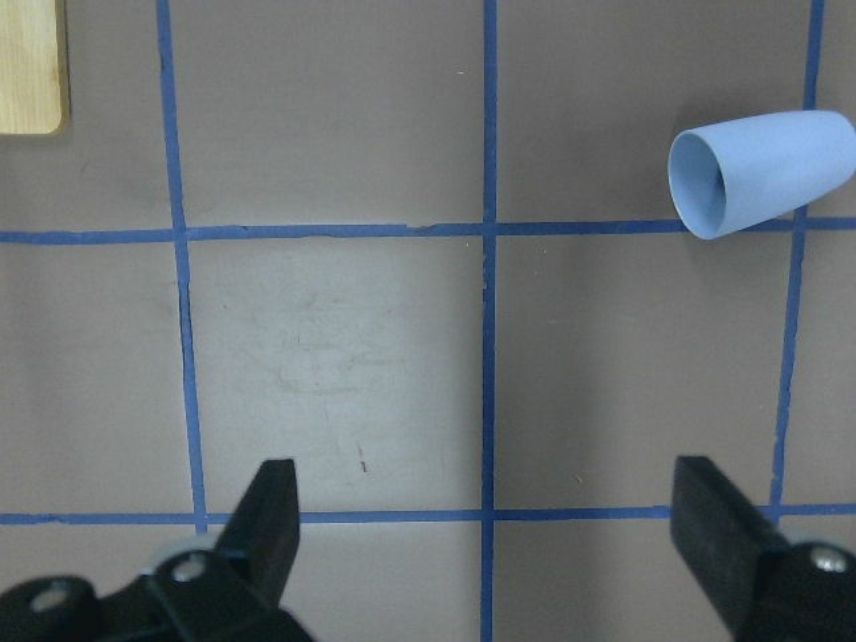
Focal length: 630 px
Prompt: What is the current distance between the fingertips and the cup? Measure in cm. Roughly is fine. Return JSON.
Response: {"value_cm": 33}

